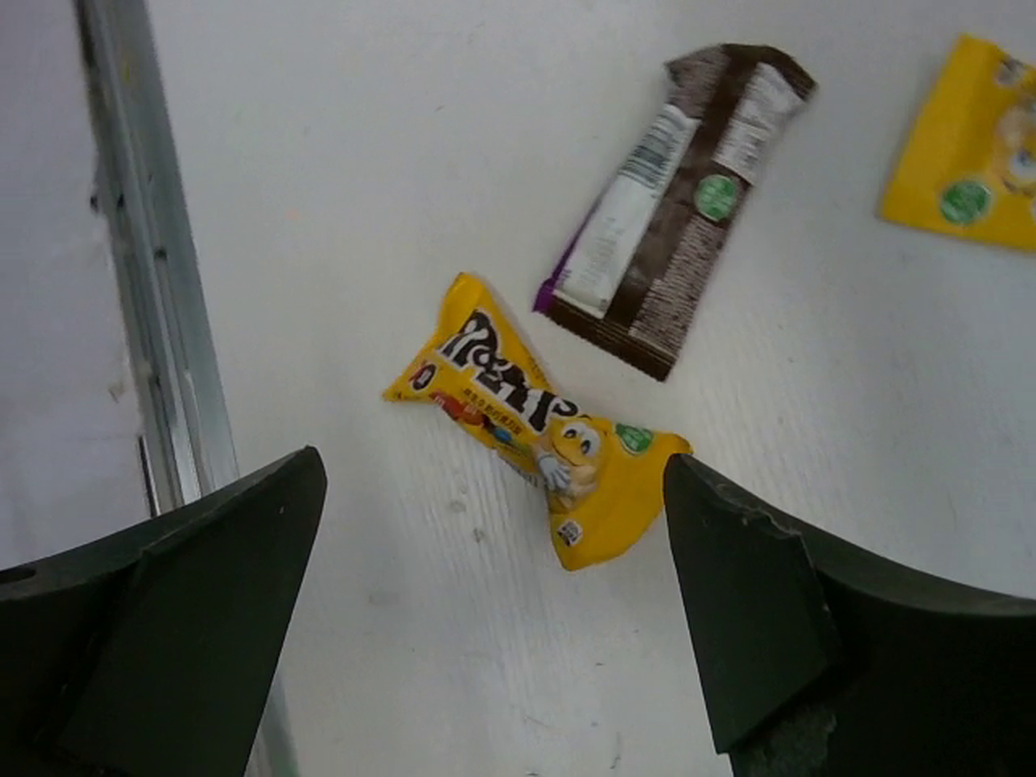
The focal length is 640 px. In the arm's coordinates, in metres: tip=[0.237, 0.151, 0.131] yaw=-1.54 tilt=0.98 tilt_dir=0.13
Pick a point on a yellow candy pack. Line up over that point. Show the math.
Yellow candy pack: pixel (962, 182)
Where the gripper would land: (533, 463)
Offset right in the picture ≈ 0.157 m
Offset up in the picture ≈ 0.104 m
Picture right, in the arm's axes = (cos(yaw), sin(yaw)) = (cos(-1.54), sin(-1.54)) = (0.031, -1.000)
Picture up, in the arm's axes = (-sin(yaw), cos(yaw)) = (1.000, 0.031)
Move = offset right × picture right + offset up × picture up = 0.157 × (0.031, -1.000) + 0.104 × (1.000, 0.031) = (0.109, -0.154) m
Target = tip + move = (0.237, 0.151) + (0.109, -0.154) = (0.346, -0.003) m
Distance to move = √(0.109² + (-0.154)²) = 0.189 m
Lined up to begin with (within 0.02 m)? 0.189 ≥ 0.02, so no
